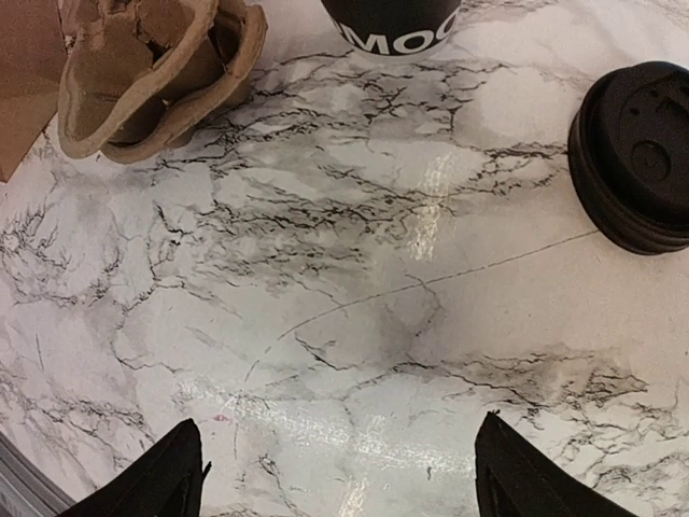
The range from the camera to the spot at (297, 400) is 17.3 centimeters.
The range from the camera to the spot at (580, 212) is 14.9 centimeters.
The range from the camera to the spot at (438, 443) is 15.7 centimeters.
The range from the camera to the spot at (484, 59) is 16.4 centimeters.
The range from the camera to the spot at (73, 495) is 20.8 centimeters.
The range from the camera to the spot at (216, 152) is 19.3 centimeters.
